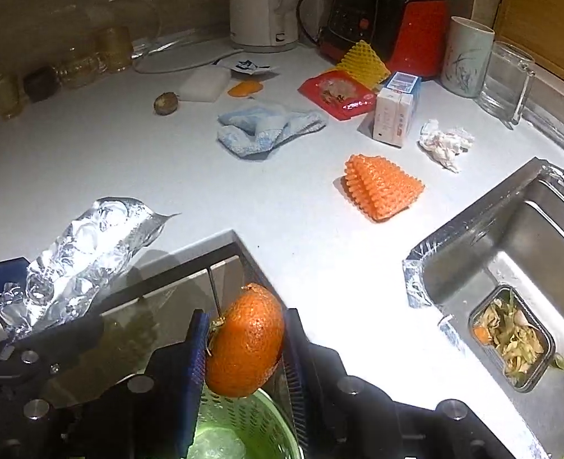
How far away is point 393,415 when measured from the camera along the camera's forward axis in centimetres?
6.7

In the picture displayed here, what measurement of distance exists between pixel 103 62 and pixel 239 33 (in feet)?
0.943

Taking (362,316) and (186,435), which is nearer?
(186,435)

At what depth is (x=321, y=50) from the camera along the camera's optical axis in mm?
663

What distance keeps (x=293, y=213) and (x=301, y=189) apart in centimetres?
3.5

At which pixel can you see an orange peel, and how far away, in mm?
(245, 342), 106 mm

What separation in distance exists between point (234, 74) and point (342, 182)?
0.323m

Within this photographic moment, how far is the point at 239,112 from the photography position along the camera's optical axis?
0.431 m

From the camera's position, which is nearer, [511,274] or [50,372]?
[50,372]

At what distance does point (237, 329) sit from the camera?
0.107 meters

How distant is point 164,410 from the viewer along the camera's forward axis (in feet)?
0.231

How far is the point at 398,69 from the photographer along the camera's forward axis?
52.8 cm

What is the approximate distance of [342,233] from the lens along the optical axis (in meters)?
0.317

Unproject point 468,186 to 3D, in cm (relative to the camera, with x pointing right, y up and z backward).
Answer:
(22.6, 5.1, -37.2)

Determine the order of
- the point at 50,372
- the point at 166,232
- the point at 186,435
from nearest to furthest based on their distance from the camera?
the point at 186,435, the point at 50,372, the point at 166,232

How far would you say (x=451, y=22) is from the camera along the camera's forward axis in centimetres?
47.6

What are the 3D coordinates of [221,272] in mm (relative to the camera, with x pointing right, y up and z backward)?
(-65, -47, -368)

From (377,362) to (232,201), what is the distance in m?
0.204
